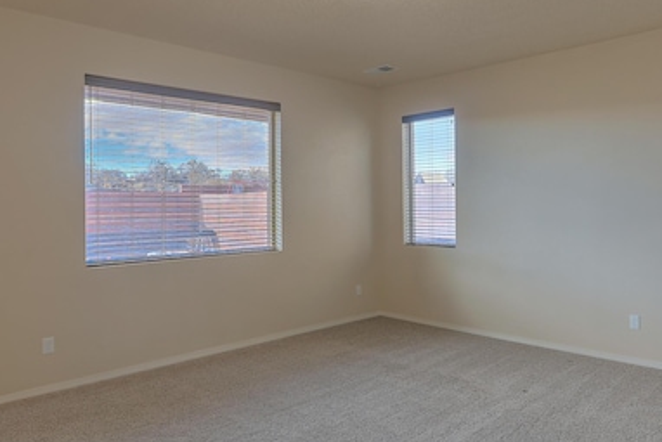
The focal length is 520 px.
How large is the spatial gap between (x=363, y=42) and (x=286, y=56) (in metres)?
0.82

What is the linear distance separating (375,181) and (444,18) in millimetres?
2589

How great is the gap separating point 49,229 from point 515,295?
12.8 feet

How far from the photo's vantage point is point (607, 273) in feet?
13.8

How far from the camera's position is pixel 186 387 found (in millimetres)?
3962

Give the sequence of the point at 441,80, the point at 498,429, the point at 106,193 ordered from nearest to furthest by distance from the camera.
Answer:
the point at 498,429
the point at 106,193
the point at 441,80

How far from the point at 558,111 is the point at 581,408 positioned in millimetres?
2547

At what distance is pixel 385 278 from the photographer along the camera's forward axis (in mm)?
6153

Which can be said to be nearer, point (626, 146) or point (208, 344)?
point (626, 146)

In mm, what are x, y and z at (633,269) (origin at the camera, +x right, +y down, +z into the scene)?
(2471, 396, 4047)

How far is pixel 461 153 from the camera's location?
207 inches

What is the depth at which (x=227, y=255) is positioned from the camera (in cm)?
492

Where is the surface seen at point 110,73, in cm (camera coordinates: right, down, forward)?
(-168, -114, 423)

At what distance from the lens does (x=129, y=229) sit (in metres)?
4.43

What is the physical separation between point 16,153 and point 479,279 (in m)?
4.00

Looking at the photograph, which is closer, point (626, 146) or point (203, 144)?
point (626, 146)

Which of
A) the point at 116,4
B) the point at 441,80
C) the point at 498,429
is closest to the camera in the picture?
the point at 498,429

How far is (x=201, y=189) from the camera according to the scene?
4838 millimetres

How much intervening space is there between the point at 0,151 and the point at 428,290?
13.0ft

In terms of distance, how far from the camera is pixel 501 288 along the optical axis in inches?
195

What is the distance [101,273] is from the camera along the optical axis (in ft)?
13.9

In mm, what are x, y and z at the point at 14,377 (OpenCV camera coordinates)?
(-2141, 1063, 3890)
